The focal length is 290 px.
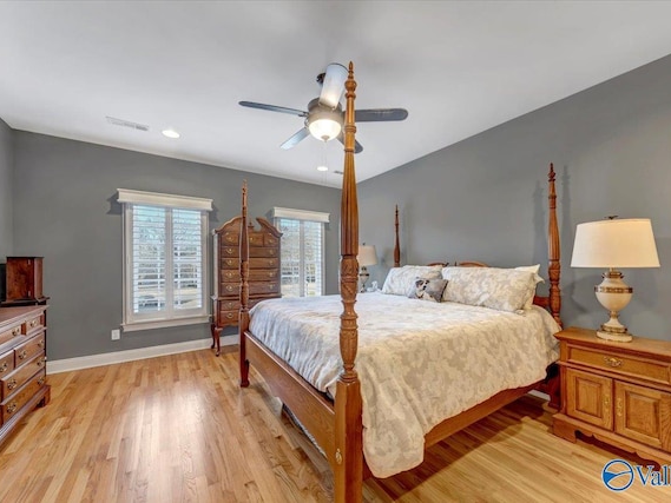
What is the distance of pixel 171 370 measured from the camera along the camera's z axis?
3460 millimetres

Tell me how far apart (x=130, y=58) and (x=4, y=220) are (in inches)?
94.0

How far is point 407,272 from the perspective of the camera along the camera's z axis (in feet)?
11.9

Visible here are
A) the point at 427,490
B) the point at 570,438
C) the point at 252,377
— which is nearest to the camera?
the point at 427,490

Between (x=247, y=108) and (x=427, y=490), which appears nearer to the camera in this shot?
(x=427, y=490)

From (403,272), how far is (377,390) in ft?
7.82

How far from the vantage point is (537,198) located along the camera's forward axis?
2811mm

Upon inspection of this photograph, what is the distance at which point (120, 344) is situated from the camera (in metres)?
3.81

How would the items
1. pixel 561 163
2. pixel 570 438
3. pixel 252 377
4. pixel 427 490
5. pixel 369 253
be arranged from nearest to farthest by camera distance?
pixel 427 490
pixel 570 438
pixel 561 163
pixel 252 377
pixel 369 253

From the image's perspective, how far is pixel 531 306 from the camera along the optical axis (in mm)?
2453

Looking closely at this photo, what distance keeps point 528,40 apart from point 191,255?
4328 millimetres

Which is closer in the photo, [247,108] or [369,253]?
[247,108]

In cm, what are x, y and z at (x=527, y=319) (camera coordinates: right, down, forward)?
(154, 55, 227)

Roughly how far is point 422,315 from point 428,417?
0.84m

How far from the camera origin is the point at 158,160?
160 inches

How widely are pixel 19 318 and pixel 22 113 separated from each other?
210cm

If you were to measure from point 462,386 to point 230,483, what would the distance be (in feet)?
4.86

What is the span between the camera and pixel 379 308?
2.69 metres

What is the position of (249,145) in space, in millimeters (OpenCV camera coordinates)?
(-1073, -1340, 3752)

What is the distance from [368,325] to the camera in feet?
6.50

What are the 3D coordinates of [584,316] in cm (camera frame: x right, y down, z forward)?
(217, 56, 246)

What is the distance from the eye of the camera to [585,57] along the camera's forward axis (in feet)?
6.83

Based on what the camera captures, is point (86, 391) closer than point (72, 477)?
No
